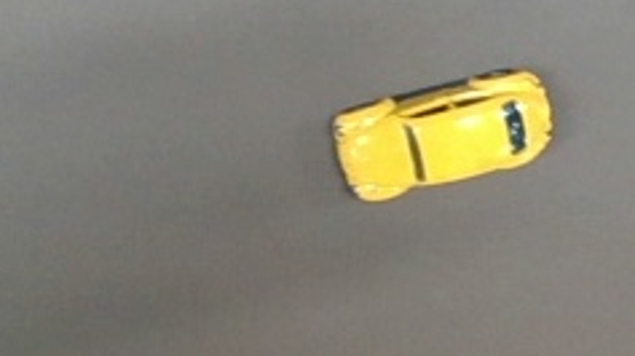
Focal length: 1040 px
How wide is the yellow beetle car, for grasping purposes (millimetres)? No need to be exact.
46
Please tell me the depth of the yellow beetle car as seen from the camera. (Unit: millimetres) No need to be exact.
496
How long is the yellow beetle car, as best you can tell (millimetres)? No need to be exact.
107
